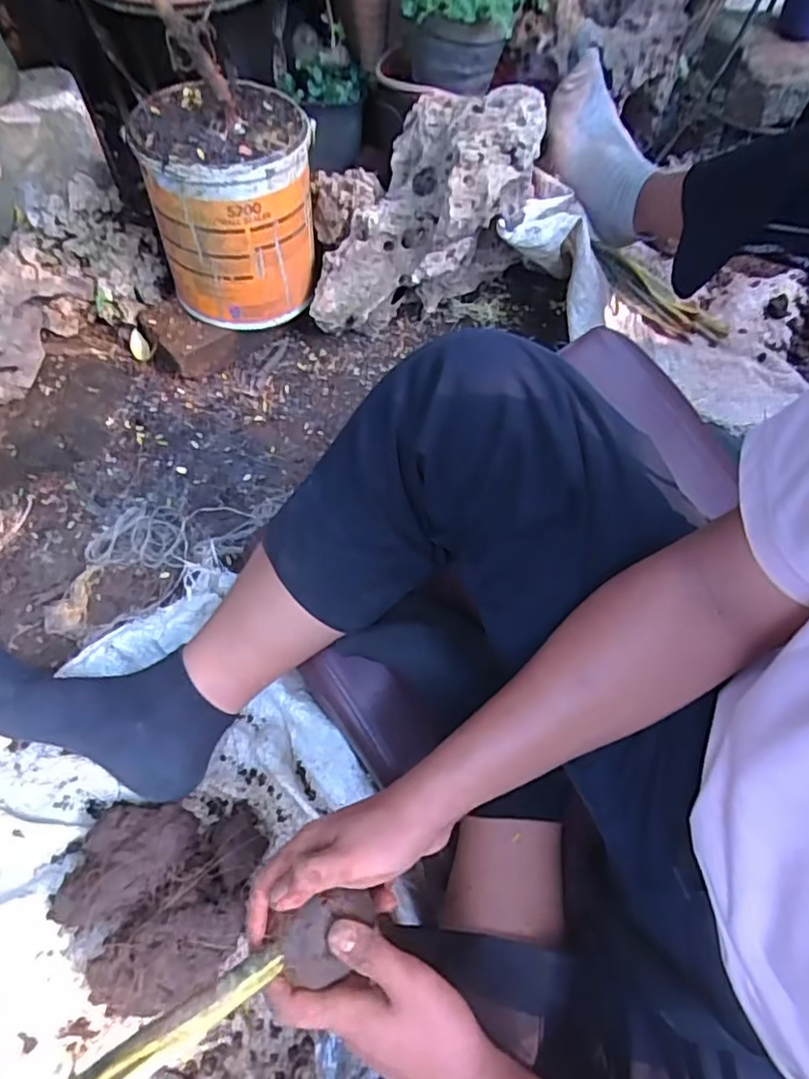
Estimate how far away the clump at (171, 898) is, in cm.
49.5
